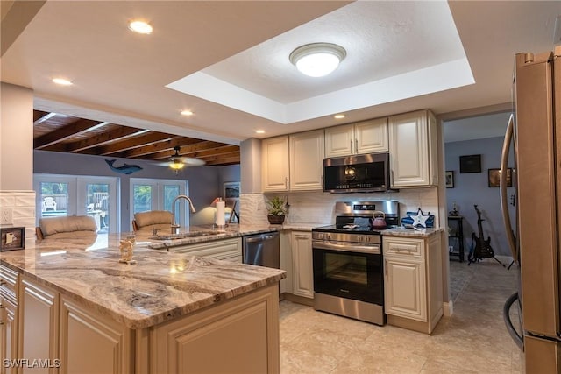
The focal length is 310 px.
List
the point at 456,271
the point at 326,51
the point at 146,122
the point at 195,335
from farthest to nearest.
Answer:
the point at 456,271 → the point at 146,122 → the point at 326,51 → the point at 195,335

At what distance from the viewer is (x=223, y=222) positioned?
3832 mm

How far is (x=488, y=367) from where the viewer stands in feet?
7.27

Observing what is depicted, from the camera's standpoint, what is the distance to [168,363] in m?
0.99

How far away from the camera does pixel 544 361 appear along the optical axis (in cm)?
112

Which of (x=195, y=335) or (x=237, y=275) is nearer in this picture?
(x=195, y=335)

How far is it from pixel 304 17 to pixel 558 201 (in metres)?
1.30

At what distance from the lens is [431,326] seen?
110 inches

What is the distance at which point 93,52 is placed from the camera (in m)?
1.80

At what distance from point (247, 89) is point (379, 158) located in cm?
153

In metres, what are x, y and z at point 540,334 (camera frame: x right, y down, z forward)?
(0.95, 0.54, 1.13)

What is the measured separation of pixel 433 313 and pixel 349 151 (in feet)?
5.97

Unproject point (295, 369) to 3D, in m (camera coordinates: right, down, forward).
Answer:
(0.11, 1.32, 2.23)

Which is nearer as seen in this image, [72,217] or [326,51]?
[326,51]

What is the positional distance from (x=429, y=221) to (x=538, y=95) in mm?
2279

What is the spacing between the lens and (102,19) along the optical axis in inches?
58.2

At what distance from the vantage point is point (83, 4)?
1364 mm

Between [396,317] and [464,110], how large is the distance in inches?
85.9

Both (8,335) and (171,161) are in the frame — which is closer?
(8,335)

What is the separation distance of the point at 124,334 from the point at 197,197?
7230 millimetres

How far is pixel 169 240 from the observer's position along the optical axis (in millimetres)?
2609

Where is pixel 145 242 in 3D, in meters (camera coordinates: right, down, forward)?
(-1.11, 0.46, 2.54)

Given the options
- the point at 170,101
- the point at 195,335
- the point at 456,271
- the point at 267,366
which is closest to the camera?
the point at 195,335
